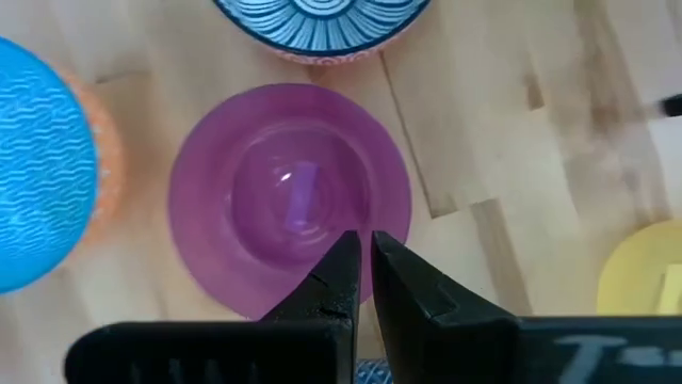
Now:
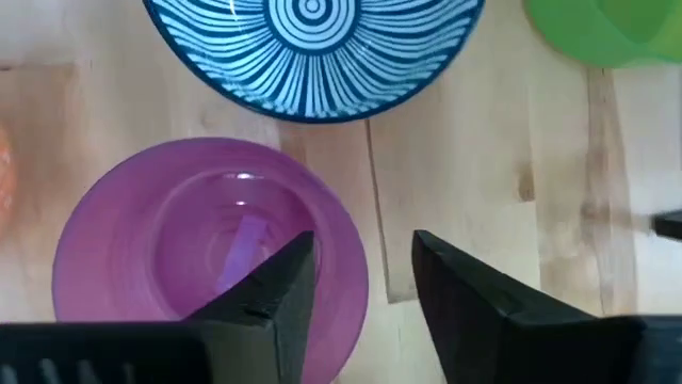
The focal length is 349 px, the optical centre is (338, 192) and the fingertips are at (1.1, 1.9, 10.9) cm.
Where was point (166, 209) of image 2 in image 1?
[236, 170]
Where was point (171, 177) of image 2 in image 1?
[233, 141]
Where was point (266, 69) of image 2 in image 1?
[297, 34]
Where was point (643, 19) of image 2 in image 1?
out of view
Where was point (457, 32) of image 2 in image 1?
out of view
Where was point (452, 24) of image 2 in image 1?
out of view
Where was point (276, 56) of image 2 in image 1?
[302, 24]
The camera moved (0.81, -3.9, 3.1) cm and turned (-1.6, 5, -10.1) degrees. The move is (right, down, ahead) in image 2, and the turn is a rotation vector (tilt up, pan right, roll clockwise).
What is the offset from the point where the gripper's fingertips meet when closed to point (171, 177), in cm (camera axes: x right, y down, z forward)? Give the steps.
Same point in image 1: (233, 141)
Lens distortion: small
With the camera's turn undone = (233, 141) rotated by (1.6, -5, 10.1) degrees = (210, 108)
Disparity in y = 108 - 177 = -69 px
Pixels from centre = 108 - 192 = -84 px
Depth = (focal length * move down - pixels from centre * move ahead) / disparity = (349 * (-3.9) - (-84) * 3.1) / (-69) = (-1361.1 - (-260.4)) / (-69) = -1100.7 / (-69) = 16.0 cm
Right of the camera = (x - centre x) * depth / focal length = (171 - 338) * 16.0 / 349 = -7.7 cm
Down from the camera = (y - centre y) * depth / focal length = (177 - 192) * 16.0 / 349 = -0.7 cm
From the fingertips = (right, down, depth) - fingertips = (-7.7, -0.7, 16.0) - (1.1, 1.9, 10.9) = (-8.8, -2.6, 5.1) cm
Between the fingers? no
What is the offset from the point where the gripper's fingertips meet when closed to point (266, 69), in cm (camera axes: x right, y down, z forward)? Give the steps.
Same point in image 1: (297, 34)
Lens distortion: small
With the camera's turn undone = (297, 34) rotated by (1.6, -5, 10.1) degrees = (295, 13)
Disparity in y = 13 - 69 = -56 px
Pixels from centre = 13 - 192 = -179 px
Depth = (focal length * move down - pixels from centre * move ahead) / disparity = (349 * (-3.9) - (-179) * 3.1) / (-56) = (-1361.1 - (-554.9)) / (-56) = -806.2 / (-56) = 14.4 cm
Right of the camera = (x - centre x) * depth / focal length = (266 - 338) * 14.4 / 349 = -3.0 cm
Down from the camera = (y - centre y) * depth / focal length = (69 - 192) * 14.4 / 349 = -5.1 cm
From the fingertips = (right, down, depth) - fingertips = (-3.0, -5.1, 14.4) - (1.1, 1.9, 10.9) = (-4.1, -7.0, 3.5) cm
Between the fingers? no
